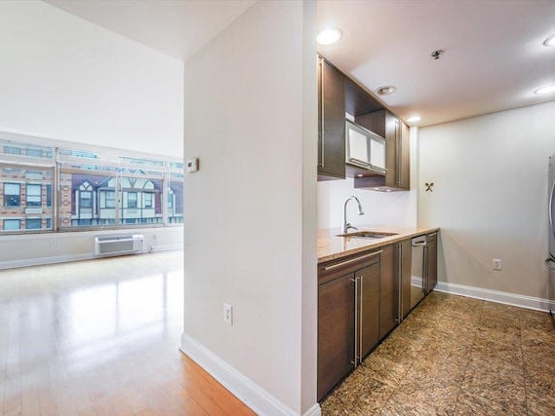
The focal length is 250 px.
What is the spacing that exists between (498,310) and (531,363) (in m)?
1.27

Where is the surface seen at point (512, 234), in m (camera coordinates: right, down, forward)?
(2.89, 0.33, 3.33)

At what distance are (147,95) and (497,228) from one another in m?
4.87

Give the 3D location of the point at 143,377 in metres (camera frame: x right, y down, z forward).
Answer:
(-0.93, 1.18, 1.72)

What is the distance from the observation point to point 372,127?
3130 millimetres

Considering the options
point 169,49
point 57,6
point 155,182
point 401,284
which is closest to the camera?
point 57,6

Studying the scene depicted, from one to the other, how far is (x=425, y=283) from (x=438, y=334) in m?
0.92

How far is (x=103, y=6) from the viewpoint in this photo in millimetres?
1443

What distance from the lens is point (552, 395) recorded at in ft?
5.58

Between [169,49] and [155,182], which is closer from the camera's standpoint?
[169,49]

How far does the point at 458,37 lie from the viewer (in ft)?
6.18

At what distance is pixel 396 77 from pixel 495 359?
8.14 feet

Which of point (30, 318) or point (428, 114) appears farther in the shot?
point (428, 114)

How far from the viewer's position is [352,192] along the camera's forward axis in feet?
12.9

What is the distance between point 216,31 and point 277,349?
2.06m

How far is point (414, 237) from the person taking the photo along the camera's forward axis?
110 inches

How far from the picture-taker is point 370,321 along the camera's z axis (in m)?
1.96

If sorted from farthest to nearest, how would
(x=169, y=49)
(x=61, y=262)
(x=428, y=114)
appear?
(x=61, y=262) → (x=428, y=114) → (x=169, y=49)

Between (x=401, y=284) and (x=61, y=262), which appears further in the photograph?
(x=61, y=262)

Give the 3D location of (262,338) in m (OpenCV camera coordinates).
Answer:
(-0.09, 0.76, 1.47)

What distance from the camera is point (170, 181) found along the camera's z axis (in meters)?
7.40

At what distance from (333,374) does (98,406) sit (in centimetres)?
141

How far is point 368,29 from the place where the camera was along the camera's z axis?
1.77 meters
